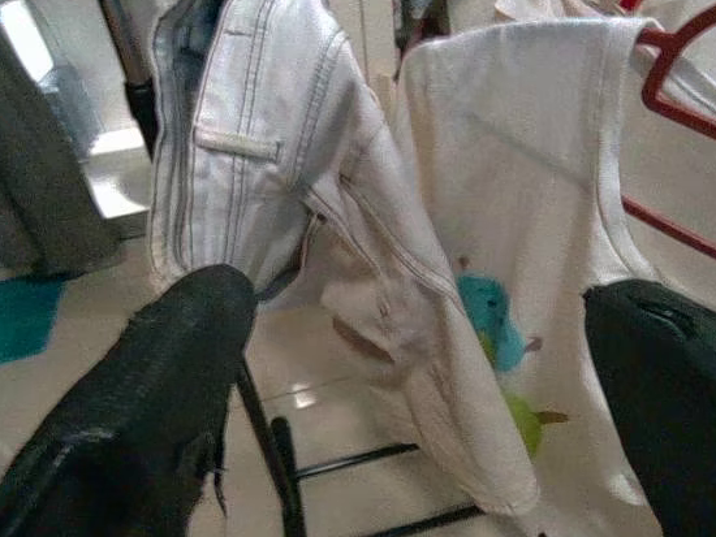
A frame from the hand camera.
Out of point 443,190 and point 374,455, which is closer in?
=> point 443,190
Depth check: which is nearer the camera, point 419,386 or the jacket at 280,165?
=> jacket at 280,165
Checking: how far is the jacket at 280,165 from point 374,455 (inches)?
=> 29.7
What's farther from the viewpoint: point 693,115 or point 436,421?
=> point 436,421
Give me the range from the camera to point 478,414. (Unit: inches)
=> 16.3
